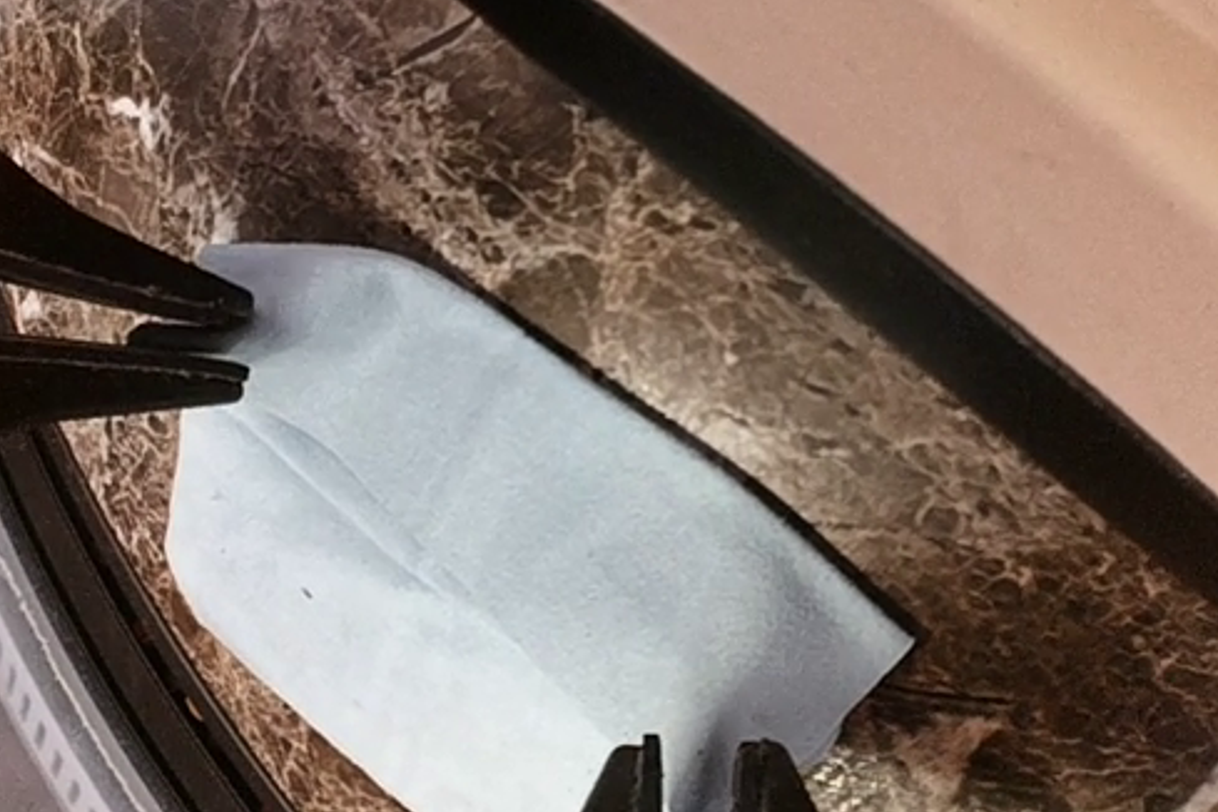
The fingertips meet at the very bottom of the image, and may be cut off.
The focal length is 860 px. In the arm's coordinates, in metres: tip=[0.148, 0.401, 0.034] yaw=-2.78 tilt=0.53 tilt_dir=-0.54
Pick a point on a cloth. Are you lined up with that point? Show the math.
Cloth: pixel (476, 566)
Going straight down, the gripper lands at: (746, 711)
Error right in the image ~ -0.044 m
Error up in the image ~ 0.017 m
Image right, in the arm's axes = (cos(yaw), sin(yaw)) = (cos(-2.78), sin(-2.78)) = (-0.935, -0.354)
Image up, in the arm's axes = (-sin(yaw), cos(yaw)) = (0.354, -0.935)
Move = error right * image right + error up * image up = -0.044 * (-0.935, -0.354) + 0.017 * (0.354, -0.935) = (0.047, 0.000) m
Goal = tip + move = (0.148, 0.401) + (0.047, 0.000) = (0.195, 0.401) m
Distance to move = sqrt(0.047**2 + 0.000**2) = 0.047 m
Lined up (within 0.02 m)? 0.047 >= 0.02, so no
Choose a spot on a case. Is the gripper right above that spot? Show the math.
Case: pixel (1097, 56)
Going straight down, the gripper lands at: (746, 711)
Error right in the image ~ 0.045 m
Error up in the image ~ 0.086 m
Image right, in the arm's axes = (cos(yaw), sin(yaw)) = (cos(-2.78), sin(-2.78)) = (-0.935, -0.354)
Image up, in the arm's axes = (-sin(yaw), cos(yaw)) = (0.354, -0.935)
Move = error right * image right + error up * image up = 0.045 * (-0.935, -0.354) + 0.086 * (0.354, -0.935) = (-0.012, -0.096) m
Goal = tip + move = (0.148, 0.401) + (-0.012, -0.096) = (0.136, 0.305) m
Distance to move = sqrt((-0.012)**2 + (-0.096)**2) = 0.097 m
Lined up (within 0.02 m)? 0.097 >= 0.02, so no
